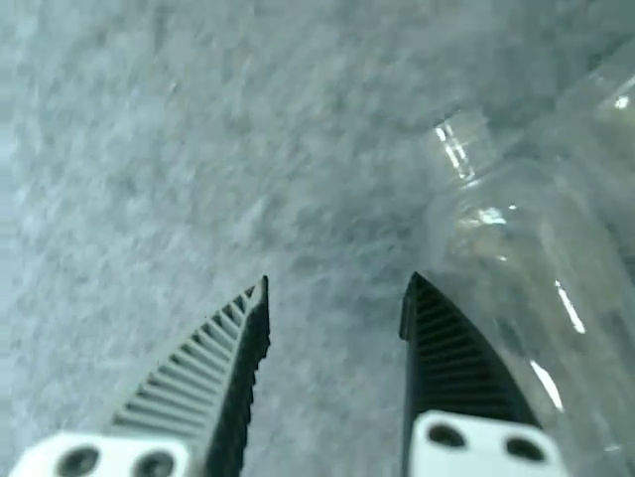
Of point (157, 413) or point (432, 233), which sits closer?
point (157, 413)

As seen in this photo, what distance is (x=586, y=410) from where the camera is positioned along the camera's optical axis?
5.02 inches

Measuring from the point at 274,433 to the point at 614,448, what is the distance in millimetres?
101

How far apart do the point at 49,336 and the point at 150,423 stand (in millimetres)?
89

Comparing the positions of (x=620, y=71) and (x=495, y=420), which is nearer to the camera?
(x=495, y=420)

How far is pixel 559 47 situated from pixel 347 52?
0.056 metres

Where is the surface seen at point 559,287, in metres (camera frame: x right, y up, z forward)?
(0.067, -0.013, 0.124)

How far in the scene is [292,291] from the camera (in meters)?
0.137

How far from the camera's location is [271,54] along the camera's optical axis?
0.127 meters

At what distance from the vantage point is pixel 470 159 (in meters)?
0.126

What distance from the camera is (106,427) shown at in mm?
80

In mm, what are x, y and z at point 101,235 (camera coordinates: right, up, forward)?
(-67, 2, 141)

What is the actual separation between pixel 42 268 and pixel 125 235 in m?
0.031

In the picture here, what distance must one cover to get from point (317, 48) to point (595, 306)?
10.5 centimetres

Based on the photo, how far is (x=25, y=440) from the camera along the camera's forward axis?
0.509ft

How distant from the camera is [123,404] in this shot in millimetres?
85

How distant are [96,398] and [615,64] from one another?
18.5 centimetres

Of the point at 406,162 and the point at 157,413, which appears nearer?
the point at 157,413

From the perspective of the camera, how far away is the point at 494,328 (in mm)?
128

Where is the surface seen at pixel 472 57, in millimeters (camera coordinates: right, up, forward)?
(43, 50, 122)

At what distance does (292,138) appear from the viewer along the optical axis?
5.13 inches
